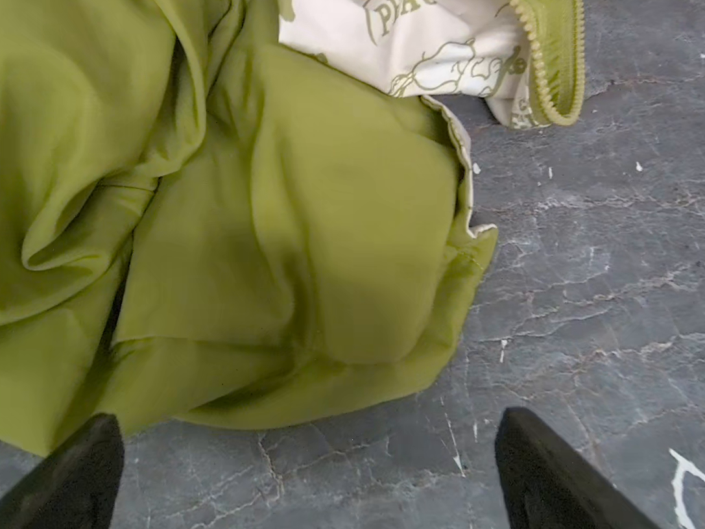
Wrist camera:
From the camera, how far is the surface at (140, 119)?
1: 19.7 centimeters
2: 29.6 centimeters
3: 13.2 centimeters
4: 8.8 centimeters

3

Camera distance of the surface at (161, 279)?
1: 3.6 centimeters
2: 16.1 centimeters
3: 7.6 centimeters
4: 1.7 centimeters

2

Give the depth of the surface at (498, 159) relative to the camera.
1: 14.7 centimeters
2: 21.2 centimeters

2

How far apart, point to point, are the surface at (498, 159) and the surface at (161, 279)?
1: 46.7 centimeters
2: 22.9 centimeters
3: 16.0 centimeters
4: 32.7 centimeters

3

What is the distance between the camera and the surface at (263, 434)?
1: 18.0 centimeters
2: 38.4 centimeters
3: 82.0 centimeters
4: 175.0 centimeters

1

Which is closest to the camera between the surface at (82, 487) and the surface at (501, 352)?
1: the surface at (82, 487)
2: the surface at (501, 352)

1

